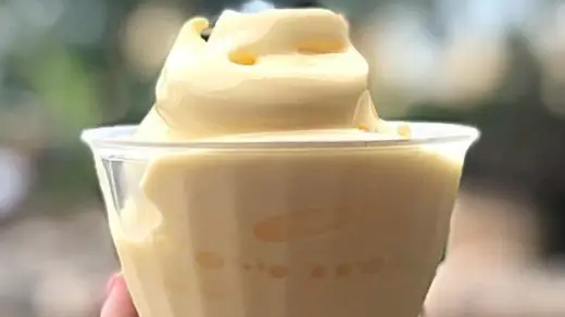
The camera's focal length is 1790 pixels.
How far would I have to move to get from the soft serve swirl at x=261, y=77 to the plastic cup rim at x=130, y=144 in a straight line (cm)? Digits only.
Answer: 3.5
